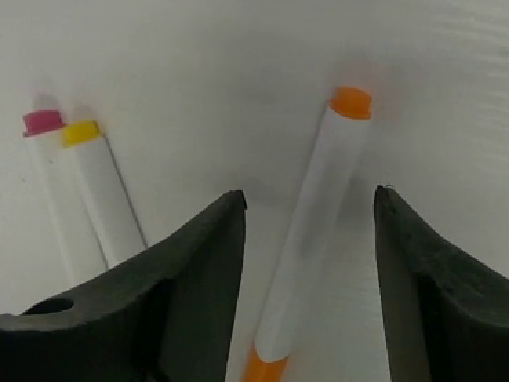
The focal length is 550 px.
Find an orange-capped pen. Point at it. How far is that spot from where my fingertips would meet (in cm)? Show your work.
Where the fingertips would meet: pixel (309, 201), depth ≈ 14.9 cm
Orange-capped pen: pixel (305, 243), depth ≈ 17.5 cm
Ahead = object depth - fingertip depth = 17.5 - 14.9 = 2.6 cm
Right of the fingertips ≈ -0.2 cm
Down from the fingertips ≈ 1.7 cm
Distance = sqrt(ahead^2 + right^2 + down^2) = sqrt(2.6^2 + (-0.2)^2 + 1.7^2) = 3.1 cm
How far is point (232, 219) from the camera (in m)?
0.128
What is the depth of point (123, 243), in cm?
18.6
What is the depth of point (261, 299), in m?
0.183
